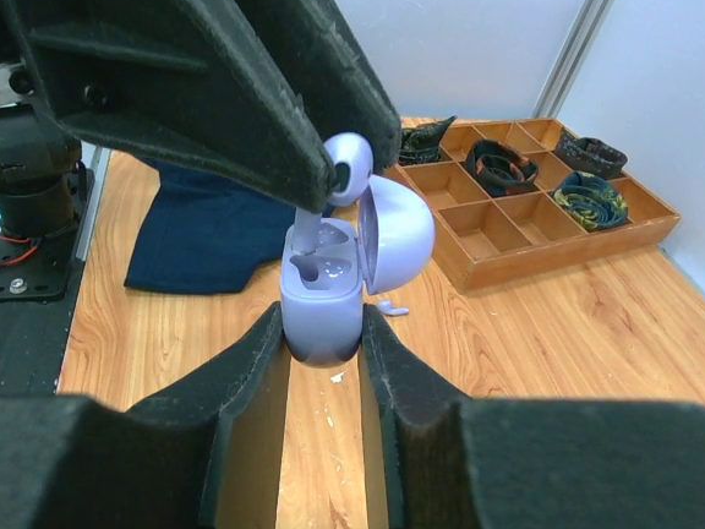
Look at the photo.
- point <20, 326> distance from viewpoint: 402 mm
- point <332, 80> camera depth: 100 mm
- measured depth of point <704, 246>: 620 mm
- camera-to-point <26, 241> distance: 458 mm
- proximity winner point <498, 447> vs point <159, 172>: point <498, 447>
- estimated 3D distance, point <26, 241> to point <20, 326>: 100 mm
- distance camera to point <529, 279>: 558 mm
